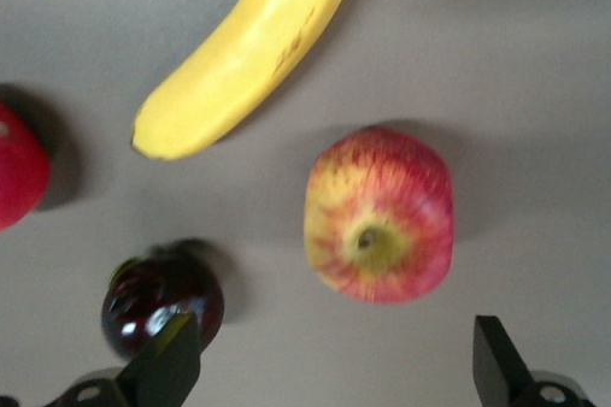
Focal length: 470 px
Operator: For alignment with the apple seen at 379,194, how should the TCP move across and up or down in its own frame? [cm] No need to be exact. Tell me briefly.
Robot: Go 2 centimeters to the right and 5 centimeters up.
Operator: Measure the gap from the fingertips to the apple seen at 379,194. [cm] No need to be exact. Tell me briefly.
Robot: Around 6 centimeters to the apple seen at 379,194.
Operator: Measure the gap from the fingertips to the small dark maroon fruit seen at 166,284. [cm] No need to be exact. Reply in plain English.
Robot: Around 12 centimeters to the small dark maroon fruit seen at 166,284.
